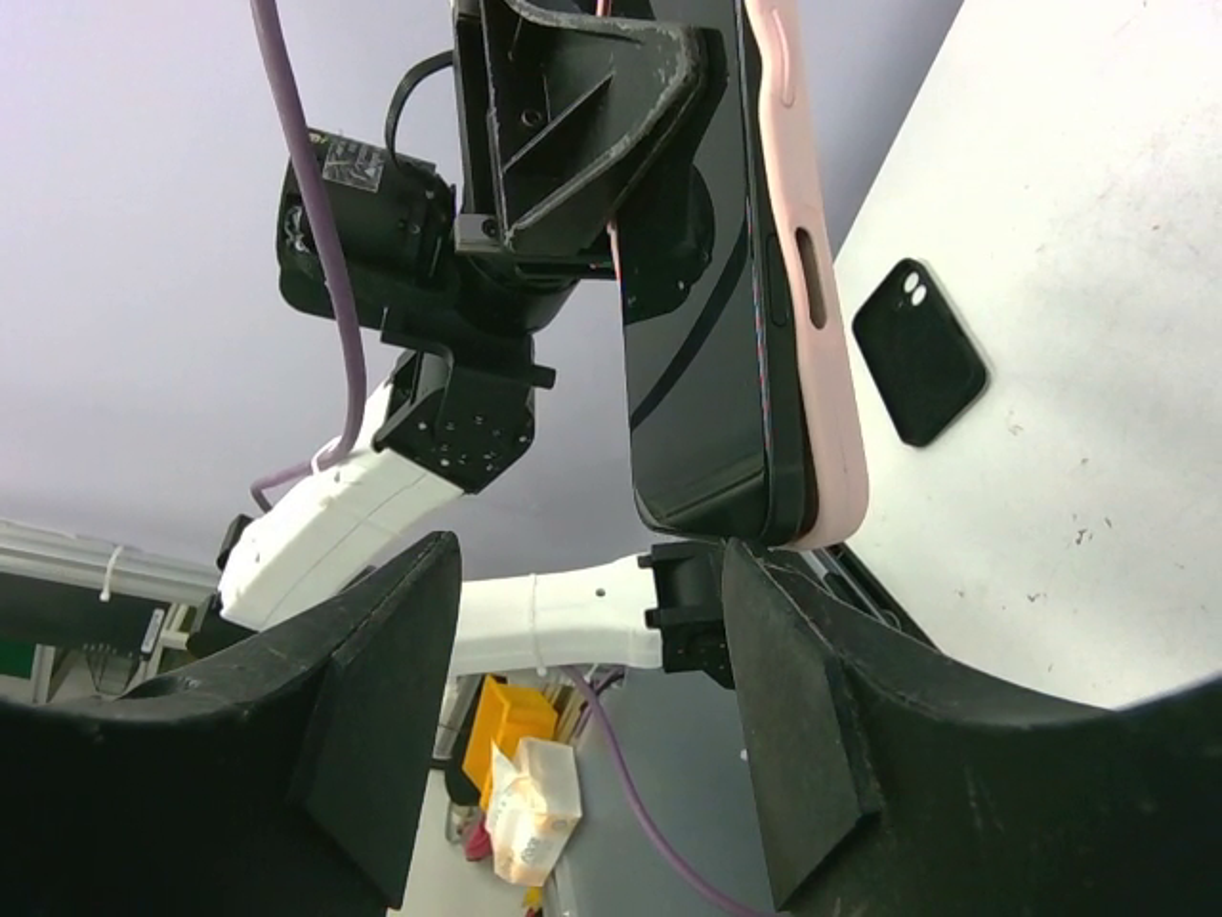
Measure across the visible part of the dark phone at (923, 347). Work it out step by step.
True size ≈ 7.9 cm
Edge pixels: (873, 377), (961, 325)
Apparent size = √((961 − 873)² + (377 − 325)²) = 102 px
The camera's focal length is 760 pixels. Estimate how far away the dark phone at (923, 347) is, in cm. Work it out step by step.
Depth = focal length × true size ÷ apparent size = 760 × 7.9 ÷ 102 = 58.9 cm
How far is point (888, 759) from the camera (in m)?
0.066
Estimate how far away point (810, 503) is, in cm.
14.1
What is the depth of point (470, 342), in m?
0.335
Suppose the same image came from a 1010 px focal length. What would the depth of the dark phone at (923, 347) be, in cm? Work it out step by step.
Depth = focal length × true size ÷ apparent size = 1010 × 7.9 ÷ 102 = 78.2 cm
